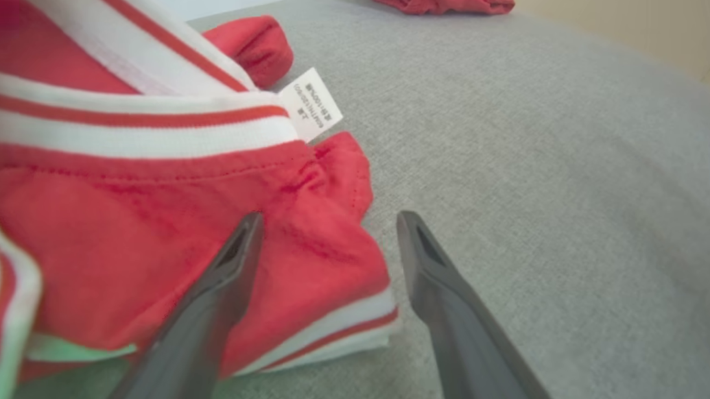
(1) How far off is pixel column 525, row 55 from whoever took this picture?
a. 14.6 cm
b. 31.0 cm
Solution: b.
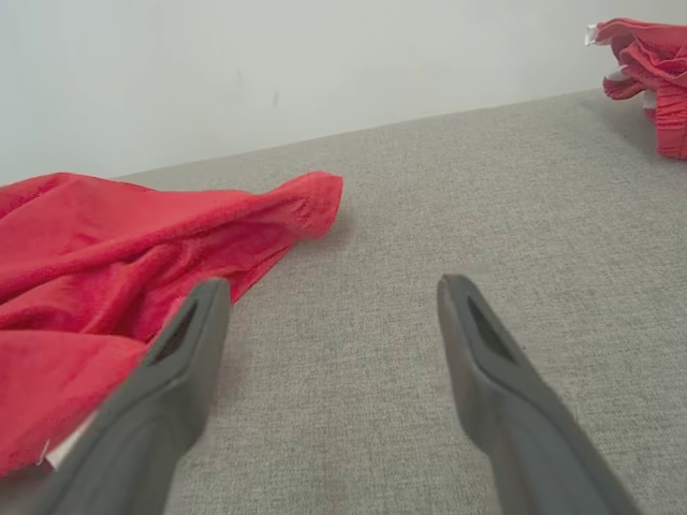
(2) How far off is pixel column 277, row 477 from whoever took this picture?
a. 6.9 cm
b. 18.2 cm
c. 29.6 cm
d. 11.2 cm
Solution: b.
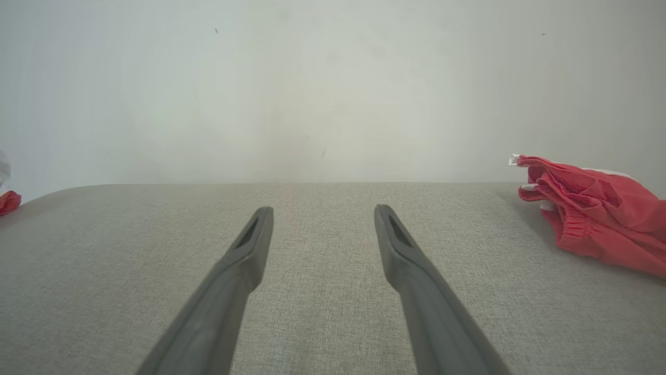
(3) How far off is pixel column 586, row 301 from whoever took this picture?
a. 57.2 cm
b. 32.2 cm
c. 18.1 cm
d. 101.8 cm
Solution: c.
